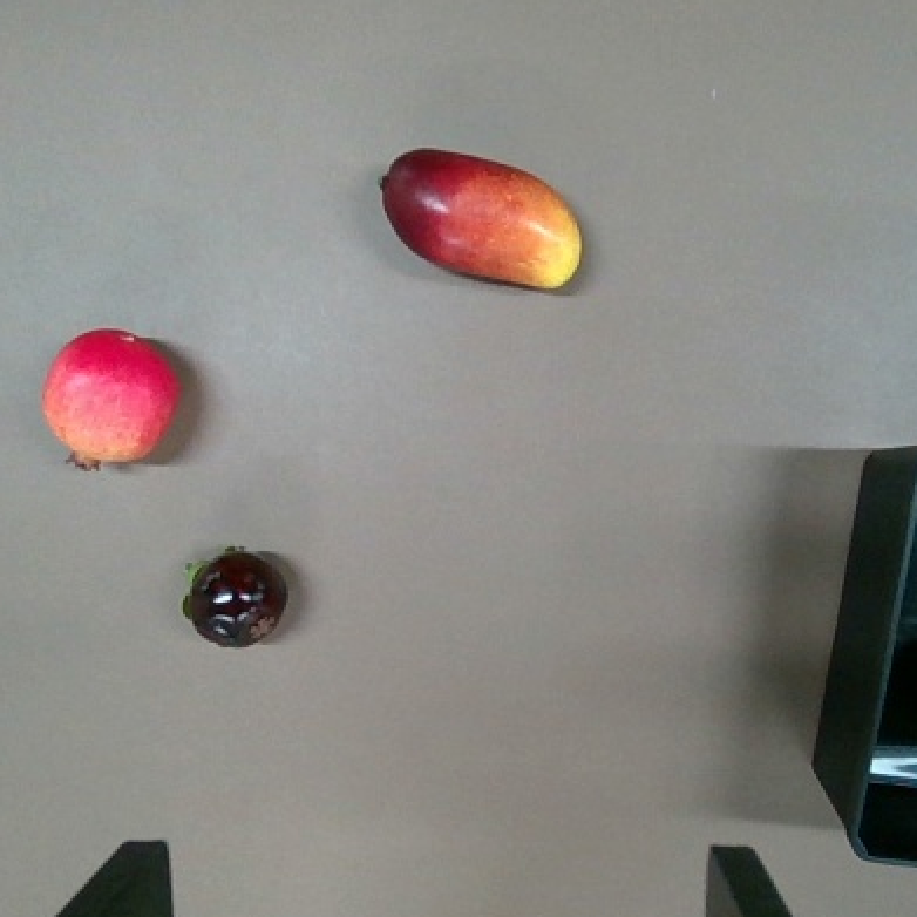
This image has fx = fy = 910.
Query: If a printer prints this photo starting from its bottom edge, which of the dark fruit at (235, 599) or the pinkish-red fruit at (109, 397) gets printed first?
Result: the dark fruit
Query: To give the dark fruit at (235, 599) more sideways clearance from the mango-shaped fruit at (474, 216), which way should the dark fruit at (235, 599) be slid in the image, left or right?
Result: left
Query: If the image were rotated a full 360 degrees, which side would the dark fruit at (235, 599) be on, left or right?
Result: left
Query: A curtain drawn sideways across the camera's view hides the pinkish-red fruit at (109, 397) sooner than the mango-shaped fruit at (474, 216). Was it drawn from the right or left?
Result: left
